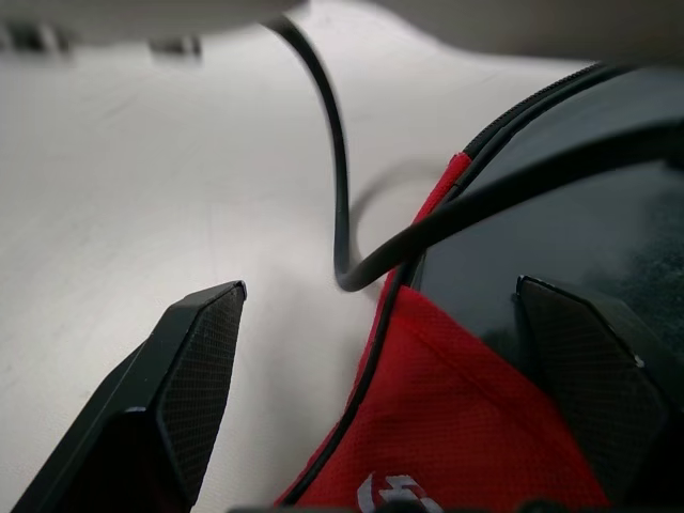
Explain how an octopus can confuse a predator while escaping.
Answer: It can squirt a cloud of dark ink into the water.
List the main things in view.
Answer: Red and black item, black cord, gripper jaws, pale surface
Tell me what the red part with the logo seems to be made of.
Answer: Woven or mesh fabric
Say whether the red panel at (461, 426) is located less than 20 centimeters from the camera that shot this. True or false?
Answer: True.
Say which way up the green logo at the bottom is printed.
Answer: The logo is white, not green
